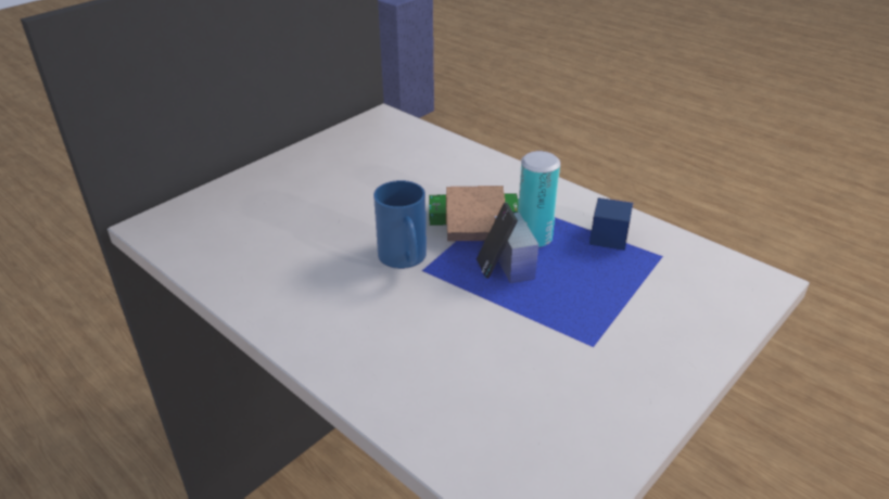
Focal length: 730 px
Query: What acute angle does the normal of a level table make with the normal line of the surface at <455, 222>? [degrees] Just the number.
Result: 29
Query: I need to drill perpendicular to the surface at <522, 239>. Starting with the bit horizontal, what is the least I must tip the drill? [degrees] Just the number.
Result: 90
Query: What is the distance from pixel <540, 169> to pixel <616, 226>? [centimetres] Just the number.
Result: 14.6
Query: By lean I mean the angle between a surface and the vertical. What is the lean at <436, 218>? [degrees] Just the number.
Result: 2
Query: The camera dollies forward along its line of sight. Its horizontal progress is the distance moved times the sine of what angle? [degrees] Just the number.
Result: 53
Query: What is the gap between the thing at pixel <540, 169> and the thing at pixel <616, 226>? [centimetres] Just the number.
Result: 5.3
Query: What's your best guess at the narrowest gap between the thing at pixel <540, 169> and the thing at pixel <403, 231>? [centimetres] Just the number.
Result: 13.4
